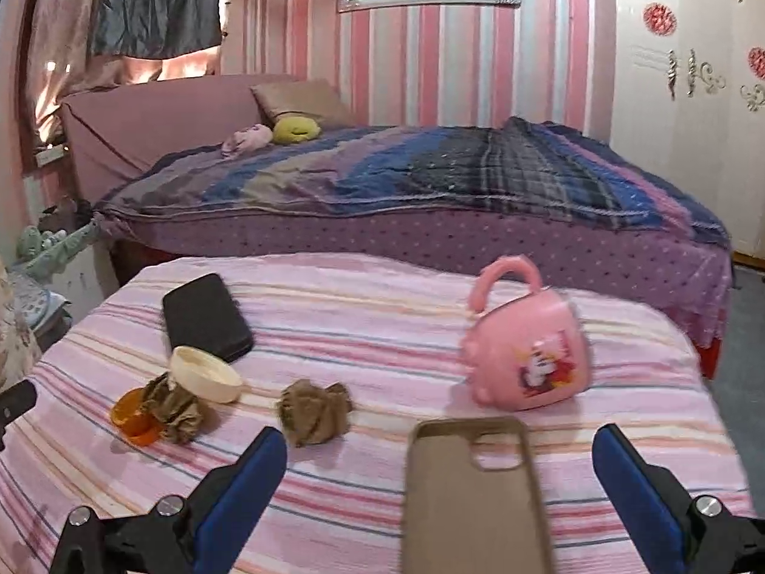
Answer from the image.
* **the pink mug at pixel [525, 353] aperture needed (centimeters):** 8
